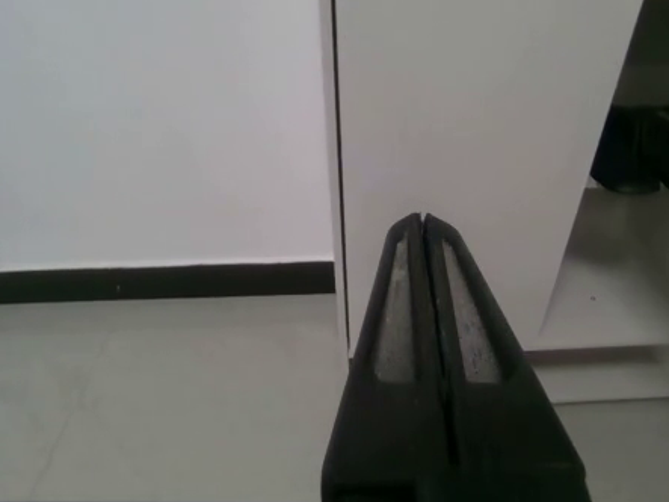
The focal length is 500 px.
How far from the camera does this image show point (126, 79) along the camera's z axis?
65.2 cm

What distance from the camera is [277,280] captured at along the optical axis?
32.87 inches

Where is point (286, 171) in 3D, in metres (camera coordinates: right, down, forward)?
(-0.068, -0.113, 0.724)

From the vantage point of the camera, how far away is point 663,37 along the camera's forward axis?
592mm

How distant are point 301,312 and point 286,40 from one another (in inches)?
16.40

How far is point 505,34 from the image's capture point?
0.355m

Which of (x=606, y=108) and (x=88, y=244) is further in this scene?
(x=88, y=244)

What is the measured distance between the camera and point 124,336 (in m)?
0.817

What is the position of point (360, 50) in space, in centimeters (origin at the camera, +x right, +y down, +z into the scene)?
(1.9, -14.5, 36.2)

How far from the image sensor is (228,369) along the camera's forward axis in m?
0.757

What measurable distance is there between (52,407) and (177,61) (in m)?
0.505

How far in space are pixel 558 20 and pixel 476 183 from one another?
14.2 cm

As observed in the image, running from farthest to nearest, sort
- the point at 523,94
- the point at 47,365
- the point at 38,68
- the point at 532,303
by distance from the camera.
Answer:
the point at 47,365
the point at 38,68
the point at 532,303
the point at 523,94

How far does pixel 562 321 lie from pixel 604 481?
0.678 ft

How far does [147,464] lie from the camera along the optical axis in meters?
0.662

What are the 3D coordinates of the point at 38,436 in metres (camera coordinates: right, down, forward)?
(-0.394, 0.248, 0.704)

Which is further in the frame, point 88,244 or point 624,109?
point 88,244

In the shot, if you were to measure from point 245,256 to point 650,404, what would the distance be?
64.5 centimetres

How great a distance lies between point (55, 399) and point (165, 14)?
54.5cm

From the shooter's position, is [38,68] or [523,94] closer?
[523,94]

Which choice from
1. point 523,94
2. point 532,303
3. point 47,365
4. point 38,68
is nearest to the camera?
point 523,94

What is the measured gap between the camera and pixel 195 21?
606mm

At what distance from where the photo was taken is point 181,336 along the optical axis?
0.809 m
